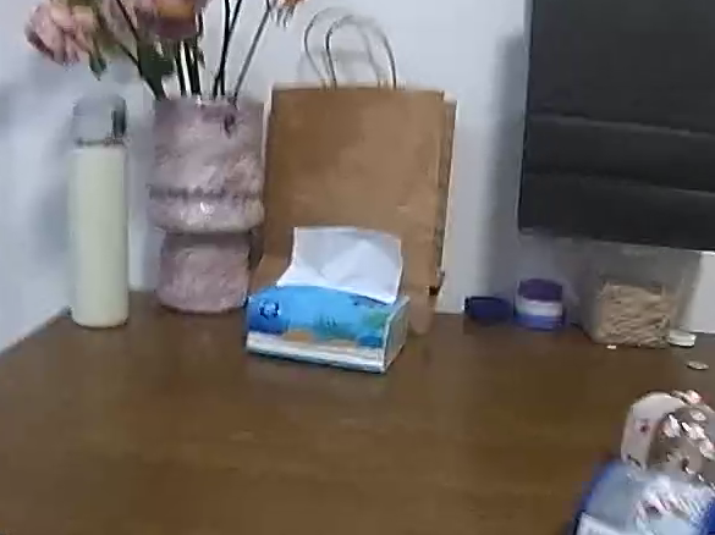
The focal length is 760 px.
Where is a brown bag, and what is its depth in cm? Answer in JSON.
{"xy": [358, 180], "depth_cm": 80.6}
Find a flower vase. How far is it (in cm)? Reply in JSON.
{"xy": [205, 204], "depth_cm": 78.0}
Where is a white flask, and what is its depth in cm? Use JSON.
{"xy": [102, 229], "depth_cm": 72.9}
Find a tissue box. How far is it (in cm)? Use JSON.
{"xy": [328, 314], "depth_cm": 67.3}
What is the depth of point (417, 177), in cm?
79.1
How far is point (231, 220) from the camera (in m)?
0.797
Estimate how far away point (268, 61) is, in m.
0.845
